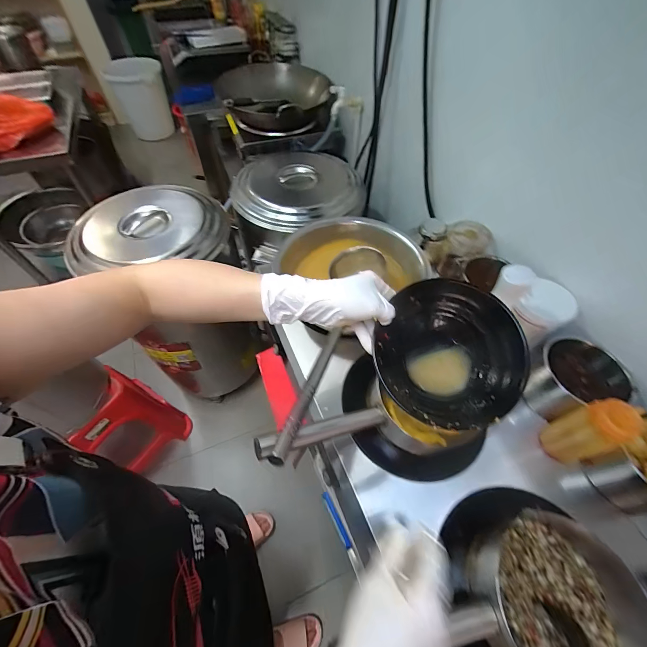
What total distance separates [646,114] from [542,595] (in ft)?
3.894

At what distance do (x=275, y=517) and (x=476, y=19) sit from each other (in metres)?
1.728

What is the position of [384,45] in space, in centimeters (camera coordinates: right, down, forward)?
(18.4, -84.7, 94.4)

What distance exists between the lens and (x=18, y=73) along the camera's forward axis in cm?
141.3

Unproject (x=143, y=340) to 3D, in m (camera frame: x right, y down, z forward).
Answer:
(-0.557, 0.053, 0.957)

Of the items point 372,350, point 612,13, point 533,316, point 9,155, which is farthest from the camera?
point 9,155

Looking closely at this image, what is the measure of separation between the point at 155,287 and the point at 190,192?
765mm

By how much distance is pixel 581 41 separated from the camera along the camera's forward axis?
0.829m

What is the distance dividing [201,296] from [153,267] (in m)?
0.058

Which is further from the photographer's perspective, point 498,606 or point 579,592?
point 579,592

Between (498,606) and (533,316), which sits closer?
(498,606)

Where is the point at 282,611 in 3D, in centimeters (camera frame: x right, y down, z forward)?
(-13.7, 96.7, 104.2)

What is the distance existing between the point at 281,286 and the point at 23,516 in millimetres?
269

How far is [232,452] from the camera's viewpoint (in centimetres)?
132.8

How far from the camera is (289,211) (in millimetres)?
928

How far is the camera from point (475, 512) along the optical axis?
51.9cm

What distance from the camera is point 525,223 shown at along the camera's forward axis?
1.137 metres

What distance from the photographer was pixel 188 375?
3.826ft

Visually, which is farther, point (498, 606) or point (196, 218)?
point (196, 218)

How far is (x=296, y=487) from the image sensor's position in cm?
130.1

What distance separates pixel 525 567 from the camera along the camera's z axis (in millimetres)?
477

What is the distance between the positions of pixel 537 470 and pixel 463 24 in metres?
1.114

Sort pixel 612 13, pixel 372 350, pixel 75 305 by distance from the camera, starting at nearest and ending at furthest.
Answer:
pixel 75 305, pixel 372 350, pixel 612 13
